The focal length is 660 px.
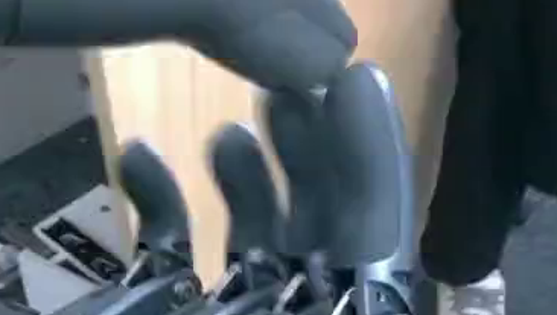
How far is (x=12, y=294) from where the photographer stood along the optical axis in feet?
3.604

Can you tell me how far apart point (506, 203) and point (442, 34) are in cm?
25.2

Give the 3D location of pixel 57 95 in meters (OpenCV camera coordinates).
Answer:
(-0.454, -0.127, 1.448)

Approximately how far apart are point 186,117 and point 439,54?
47.2cm

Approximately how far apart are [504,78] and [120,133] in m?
0.502

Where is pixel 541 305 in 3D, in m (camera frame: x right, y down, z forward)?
(0.488, 0.274, 1.161)

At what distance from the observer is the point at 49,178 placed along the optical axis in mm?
1340

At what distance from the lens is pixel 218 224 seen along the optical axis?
576 mm

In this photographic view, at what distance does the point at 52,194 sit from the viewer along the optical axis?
1.307 m

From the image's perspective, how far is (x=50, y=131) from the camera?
1.470 meters

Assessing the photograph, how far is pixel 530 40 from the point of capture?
2.368 feet

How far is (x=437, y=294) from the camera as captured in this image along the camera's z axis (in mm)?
1152

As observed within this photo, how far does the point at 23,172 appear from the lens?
1.350 meters

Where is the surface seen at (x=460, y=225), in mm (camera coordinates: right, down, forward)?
(262, 98, 919)

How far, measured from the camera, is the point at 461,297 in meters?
1.026

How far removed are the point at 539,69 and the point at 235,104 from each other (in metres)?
0.381
